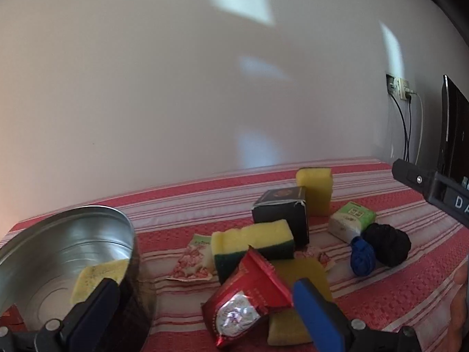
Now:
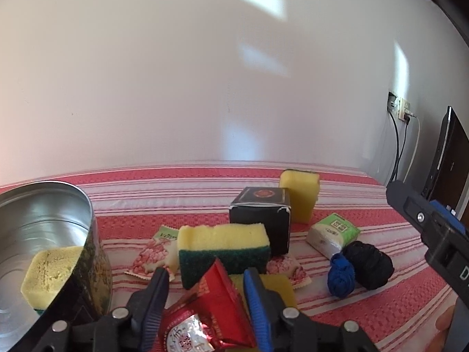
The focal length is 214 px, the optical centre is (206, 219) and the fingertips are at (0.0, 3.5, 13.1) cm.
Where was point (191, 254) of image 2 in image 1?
[225, 257]
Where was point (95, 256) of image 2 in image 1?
[140, 266]
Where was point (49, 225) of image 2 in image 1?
[89, 246]
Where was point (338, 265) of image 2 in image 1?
[357, 247]
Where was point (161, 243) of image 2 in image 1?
[196, 249]
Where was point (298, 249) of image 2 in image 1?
[321, 239]
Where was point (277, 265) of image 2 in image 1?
[303, 254]
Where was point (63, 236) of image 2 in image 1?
[104, 254]
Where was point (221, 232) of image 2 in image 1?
[249, 233]
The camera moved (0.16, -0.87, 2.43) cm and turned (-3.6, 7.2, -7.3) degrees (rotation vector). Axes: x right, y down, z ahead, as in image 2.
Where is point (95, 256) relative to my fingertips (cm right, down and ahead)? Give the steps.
Match in image 1: (140, 266)
Lens distortion: too large to triangulate
Estimated depth ≈ 14.1 cm
Right of the camera ≈ -8.2 cm
Down from the camera ≈ 2.7 cm
From the fingertips = (right, down, depth) − fingertips = (-8.2, 2.7, 14.1) − (0.0, 3.5, 13.1) = (-8.2, -0.8, 1.0) cm
Between the fingers? no
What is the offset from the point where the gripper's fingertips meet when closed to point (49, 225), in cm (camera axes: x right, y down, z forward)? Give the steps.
Match in image 1: (89, 246)
Lens distortion: too large to triangulate
Estimated depth ≈ 21.4 cm
Right of the camera ≈ -19.5 cm
Down from the camera ≈ 0.7 cm
From the fingertips = (right, down, depth) − fingertips = (-19.5, 0.7, 21.4) − (0.0, 3.5, 13.1) = (-19.5, -2.8, 8.3) cm
Between the fingers? no
